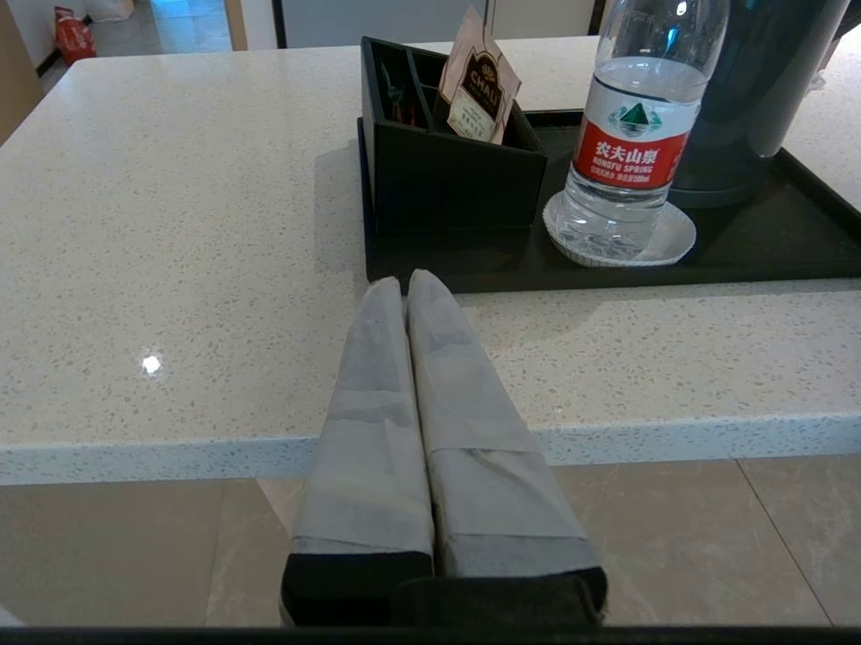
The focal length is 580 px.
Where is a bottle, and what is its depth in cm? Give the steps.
Location: (662, 37)
Opposite edges: (585, 107), (687, 136)
Span in pixels = √((687 − 585)² + (136 − 107)²) = 106 px
Actual span ≈ 5.9 cm
Distance from the camera = focal length × actual span ÷ span in pixels = 580 × 5.9 ÷ 106 = 32.3 cm
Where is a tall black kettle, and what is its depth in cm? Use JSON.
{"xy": [782, 32], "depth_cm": 36.1}
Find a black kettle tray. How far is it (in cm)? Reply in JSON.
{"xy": [794, 236], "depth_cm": 41.6}
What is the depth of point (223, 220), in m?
0.458
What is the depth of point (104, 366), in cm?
35.0
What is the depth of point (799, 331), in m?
0.350
